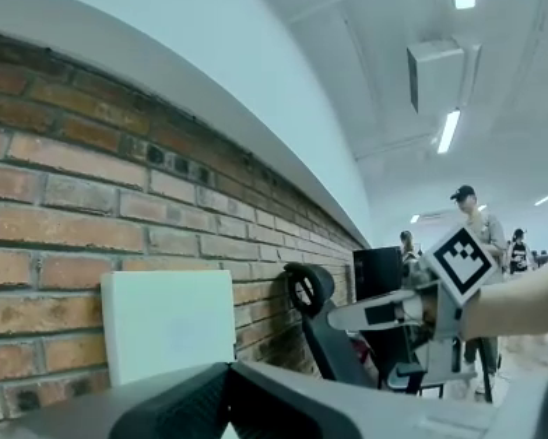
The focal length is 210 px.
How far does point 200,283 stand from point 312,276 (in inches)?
12.97

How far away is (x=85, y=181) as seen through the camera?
24.2 centimetres

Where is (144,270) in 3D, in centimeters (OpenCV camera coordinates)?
(-21.3, 8.2, 29.8)

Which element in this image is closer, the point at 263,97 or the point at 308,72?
the point at 263,97

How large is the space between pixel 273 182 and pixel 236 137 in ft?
0.99

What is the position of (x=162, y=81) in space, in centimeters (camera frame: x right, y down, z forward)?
(-18.7, -26.4, 32.6)

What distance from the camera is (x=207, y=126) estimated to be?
0.54 meters

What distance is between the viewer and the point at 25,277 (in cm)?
13.9

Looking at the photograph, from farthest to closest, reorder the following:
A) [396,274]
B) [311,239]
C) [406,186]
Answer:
[406,186]
[396,274]
[311,239]

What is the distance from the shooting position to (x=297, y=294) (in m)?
0.71

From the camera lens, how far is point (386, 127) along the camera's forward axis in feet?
10.09

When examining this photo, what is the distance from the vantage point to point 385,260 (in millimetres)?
1533

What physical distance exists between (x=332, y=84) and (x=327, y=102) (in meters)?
0.56

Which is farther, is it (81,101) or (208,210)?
(208,210)

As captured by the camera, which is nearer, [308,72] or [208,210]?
[208,210]

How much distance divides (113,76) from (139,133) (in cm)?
14.0

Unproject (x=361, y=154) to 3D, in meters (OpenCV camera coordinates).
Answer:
(1.381, -1.028, 3.336)

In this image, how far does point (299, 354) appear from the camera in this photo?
2.441 feet

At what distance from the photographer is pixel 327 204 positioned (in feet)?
3.83

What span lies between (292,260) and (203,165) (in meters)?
0.52

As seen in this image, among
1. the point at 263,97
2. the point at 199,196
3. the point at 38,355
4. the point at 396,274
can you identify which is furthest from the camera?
the point at 396,274

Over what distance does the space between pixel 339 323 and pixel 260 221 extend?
0.50 meters

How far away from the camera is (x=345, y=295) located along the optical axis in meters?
1.64
